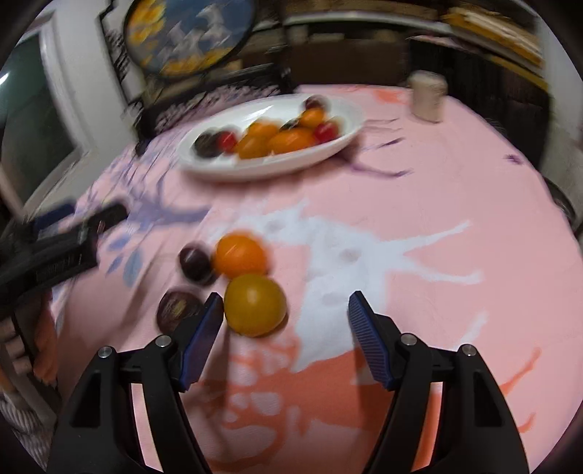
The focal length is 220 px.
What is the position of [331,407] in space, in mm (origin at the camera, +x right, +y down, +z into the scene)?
(23, 88, 92)

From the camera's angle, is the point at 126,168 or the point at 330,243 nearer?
the point at 330,243

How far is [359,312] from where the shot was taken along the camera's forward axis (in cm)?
10.3

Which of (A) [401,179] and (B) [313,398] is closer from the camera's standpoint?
(B) [313,398]

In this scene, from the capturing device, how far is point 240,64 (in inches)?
36.16

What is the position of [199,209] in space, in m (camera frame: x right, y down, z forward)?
(-0.090, -0.029, 0.215)

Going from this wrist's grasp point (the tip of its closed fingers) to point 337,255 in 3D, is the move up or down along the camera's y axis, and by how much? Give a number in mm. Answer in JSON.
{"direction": "up", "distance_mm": 24}

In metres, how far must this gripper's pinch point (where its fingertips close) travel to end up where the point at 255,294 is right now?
0.024

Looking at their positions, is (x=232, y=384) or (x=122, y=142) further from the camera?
(x=122, y=142)

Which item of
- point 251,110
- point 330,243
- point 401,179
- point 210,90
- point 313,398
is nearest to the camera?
point 313,398

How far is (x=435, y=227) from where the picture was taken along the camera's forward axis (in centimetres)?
15.5

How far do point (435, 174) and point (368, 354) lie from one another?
0.208 metres

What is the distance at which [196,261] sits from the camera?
14.3cm

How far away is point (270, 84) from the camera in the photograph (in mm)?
423

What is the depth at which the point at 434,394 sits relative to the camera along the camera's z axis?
0.081m

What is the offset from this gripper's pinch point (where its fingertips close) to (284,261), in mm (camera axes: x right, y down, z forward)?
(-4, -20, 31)

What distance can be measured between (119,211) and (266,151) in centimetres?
15.1

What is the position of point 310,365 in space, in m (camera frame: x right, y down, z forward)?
(0.012, 0.071, 0.110)

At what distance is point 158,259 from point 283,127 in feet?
0.674

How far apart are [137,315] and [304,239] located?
0.150m

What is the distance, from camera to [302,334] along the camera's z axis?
123 millimetres

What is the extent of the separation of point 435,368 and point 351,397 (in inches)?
2.08

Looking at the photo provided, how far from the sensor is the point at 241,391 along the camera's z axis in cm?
10.4

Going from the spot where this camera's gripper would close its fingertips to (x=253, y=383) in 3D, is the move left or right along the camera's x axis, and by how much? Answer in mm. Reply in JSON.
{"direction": "left", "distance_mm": 21}

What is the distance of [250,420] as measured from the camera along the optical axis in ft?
0.297

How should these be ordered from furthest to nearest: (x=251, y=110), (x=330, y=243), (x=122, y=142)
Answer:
(x=122, y=142) → (x=251, y=110) → (x=330, y=243)

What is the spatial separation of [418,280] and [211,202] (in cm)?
19.8
